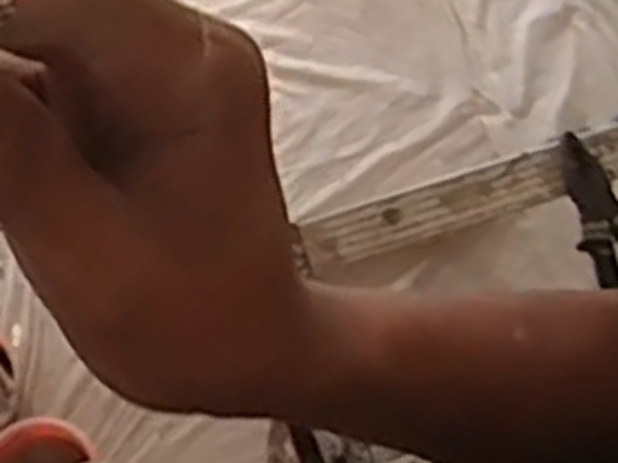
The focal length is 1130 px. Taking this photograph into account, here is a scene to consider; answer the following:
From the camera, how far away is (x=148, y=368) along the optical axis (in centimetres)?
24.9

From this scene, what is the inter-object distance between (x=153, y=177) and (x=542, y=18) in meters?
2.433

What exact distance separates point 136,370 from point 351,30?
238.2 centimetres

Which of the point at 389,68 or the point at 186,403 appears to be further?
the point at 389,68

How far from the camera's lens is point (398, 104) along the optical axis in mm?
2458

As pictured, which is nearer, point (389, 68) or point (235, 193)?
point (235, 193)

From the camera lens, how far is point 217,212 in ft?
0.816

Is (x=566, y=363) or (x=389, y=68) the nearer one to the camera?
(x=566, y=363)

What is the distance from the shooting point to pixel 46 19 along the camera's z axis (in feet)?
0.688

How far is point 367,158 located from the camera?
2485 millimetres

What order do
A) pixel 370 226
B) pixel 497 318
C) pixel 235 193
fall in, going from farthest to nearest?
pixel 370 226
pixel 497 318
pixel 235 193

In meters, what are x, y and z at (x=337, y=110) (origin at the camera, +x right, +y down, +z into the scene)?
(0.063, -0.267, 2.473)

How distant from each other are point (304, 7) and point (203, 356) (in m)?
2.415

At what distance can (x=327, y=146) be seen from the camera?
2486mm

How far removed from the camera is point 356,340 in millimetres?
301

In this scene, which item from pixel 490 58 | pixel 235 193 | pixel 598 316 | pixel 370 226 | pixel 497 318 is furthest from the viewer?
pixel 490 58

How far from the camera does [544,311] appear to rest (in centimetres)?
38.7

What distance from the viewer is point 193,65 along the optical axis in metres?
0.230

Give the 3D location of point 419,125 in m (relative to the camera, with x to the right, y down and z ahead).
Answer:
(0.241, -0.232, 2.453)

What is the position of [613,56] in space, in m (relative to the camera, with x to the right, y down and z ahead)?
(0.705, -0.406, 2.562)

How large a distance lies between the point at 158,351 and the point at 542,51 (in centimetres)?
243.5

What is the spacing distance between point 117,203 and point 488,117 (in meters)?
2.296

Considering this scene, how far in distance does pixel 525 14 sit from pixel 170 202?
2.428 metres
